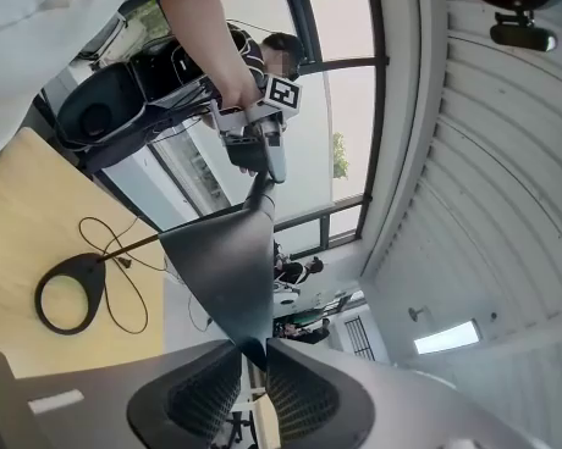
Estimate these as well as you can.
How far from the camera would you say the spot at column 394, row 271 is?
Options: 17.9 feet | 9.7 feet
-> 9.7 feet
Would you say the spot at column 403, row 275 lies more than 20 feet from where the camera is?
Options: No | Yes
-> No
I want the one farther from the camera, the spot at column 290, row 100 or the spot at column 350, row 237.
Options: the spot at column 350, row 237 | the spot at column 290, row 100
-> the spot at column 350, row 237
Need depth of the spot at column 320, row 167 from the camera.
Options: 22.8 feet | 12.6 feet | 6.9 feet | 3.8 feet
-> 6.9 feet
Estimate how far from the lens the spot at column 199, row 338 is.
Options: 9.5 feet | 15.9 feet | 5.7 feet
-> 5.7 feet
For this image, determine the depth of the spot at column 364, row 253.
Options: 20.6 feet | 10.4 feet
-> 10.4 feet
